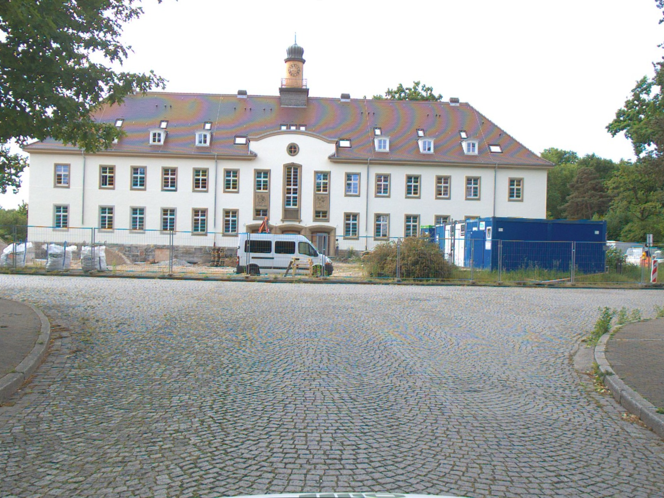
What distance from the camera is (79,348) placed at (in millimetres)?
9828

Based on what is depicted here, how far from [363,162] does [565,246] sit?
32.6 metres

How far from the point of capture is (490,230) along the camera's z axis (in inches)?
1397

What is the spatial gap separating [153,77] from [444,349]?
6.84 metres

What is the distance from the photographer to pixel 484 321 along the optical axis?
14671 mm

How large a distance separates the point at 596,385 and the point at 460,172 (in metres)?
59.2

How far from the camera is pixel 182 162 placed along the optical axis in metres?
64.2

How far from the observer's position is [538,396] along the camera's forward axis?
7.33m

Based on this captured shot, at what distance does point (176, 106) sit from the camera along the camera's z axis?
6988cm

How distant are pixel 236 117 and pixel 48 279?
4655cm

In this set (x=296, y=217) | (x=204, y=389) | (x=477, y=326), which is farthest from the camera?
(x=296, y=217)

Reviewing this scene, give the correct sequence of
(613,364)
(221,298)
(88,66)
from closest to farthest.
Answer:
(613,364)
(88,66)
(221,298)

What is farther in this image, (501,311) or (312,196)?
(312,196)

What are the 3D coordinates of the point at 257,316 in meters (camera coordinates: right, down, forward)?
(-1.60, 1.36, 14.28)

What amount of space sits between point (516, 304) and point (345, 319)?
26.4 feet

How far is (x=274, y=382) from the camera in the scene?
7272 millimetres

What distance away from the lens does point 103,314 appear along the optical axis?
1433cm

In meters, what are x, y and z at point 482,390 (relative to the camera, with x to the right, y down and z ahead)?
(1.64, 1.48, 7.38)

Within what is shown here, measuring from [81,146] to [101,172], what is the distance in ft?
176

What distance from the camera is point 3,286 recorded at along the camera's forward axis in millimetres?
21656

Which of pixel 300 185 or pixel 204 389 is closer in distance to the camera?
pixel 204 389

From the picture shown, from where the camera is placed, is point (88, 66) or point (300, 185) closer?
point (88, 66)

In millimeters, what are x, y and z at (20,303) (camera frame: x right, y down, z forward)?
(-7389, 1239, 15751)
